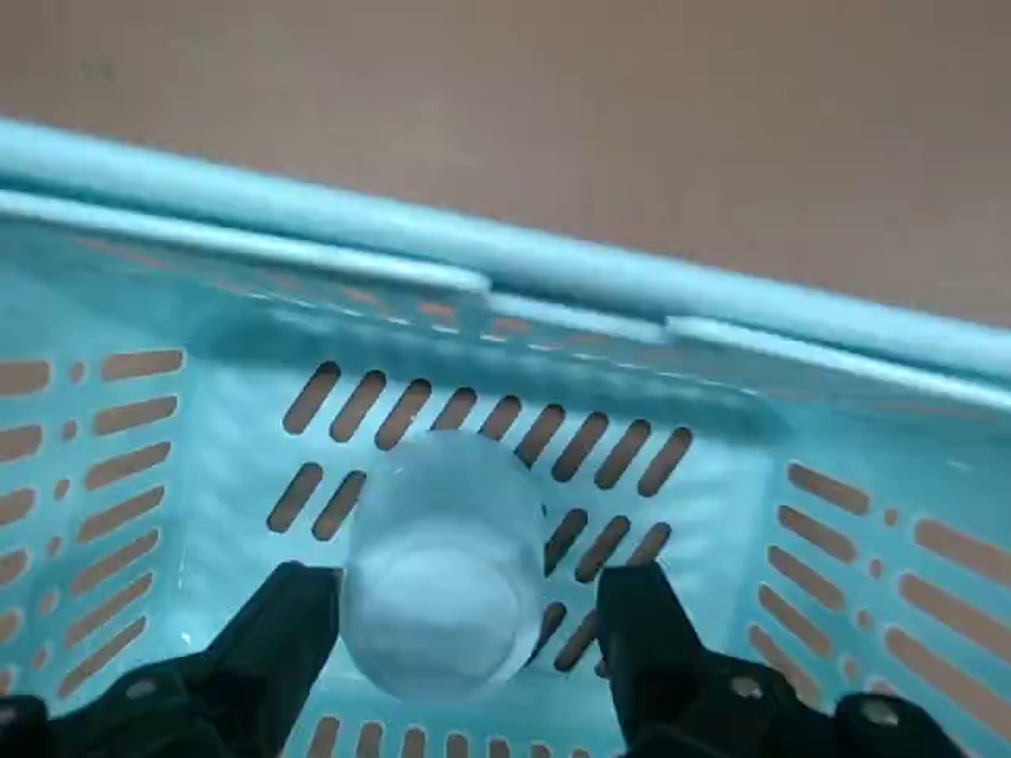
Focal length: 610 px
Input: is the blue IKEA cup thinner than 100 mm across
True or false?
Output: true
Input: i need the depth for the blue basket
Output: approx. 95 mm
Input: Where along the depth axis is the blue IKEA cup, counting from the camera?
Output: approx. 157 mm
